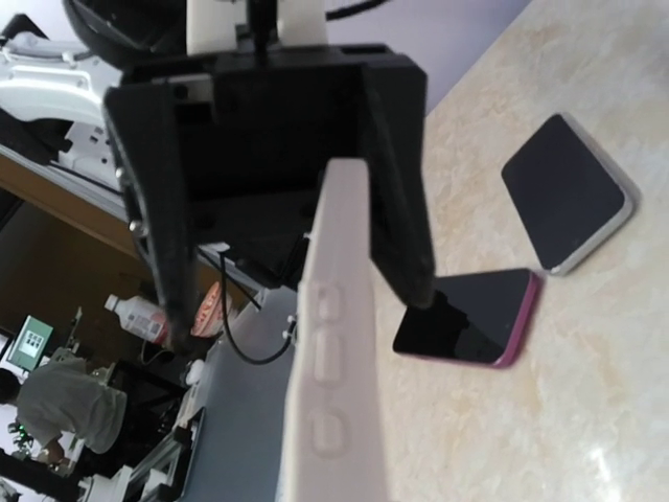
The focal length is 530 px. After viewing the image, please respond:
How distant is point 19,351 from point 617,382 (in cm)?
394.2

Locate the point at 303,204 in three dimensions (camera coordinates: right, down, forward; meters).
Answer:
(-0.010, -0.017, 0.195)

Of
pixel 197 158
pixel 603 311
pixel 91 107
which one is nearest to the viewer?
pixel 197 158

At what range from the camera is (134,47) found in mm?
233

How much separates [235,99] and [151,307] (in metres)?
0.958

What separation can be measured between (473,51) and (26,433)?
112.24 inches

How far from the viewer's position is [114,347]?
15.629 ft

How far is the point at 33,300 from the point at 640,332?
19.218 feet

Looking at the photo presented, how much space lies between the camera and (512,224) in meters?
0.399

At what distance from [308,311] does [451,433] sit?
0.296m

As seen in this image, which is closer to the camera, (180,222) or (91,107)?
(180,222)

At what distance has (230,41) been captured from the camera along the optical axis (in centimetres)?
21.5

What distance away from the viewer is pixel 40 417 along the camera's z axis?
8.170 ft

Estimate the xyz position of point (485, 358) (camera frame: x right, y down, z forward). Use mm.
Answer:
(102, 70, 337)

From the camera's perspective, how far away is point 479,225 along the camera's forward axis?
44.0 cm

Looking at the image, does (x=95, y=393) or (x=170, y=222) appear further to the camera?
(x=95, y=393)

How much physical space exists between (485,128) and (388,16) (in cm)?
21.1

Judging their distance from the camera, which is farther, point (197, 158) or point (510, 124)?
point (510, 124)

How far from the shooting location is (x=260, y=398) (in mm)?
681

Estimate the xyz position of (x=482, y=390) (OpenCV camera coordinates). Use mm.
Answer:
(101, 92, 339)

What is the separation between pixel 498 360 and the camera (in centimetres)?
32.4

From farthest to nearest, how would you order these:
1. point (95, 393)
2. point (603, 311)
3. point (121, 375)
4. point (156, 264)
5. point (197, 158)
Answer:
point (121, 375)
point (95, 393)
point (603, 311)
point (197, 158)
point (156, 264)

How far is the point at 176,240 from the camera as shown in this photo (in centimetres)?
12.8
